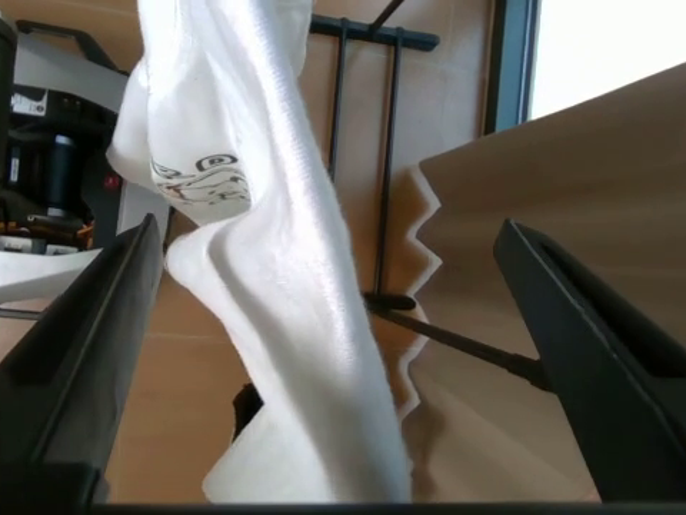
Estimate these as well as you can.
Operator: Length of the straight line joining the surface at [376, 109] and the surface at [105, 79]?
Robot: 0.69 m
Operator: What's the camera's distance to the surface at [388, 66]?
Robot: 1.28 m
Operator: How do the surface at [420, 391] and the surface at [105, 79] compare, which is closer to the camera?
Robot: the surface at [105, 79]
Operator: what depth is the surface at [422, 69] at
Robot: 1.31 m
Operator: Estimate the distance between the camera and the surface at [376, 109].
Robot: 1.27 m
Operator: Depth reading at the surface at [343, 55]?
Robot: 1.23 m
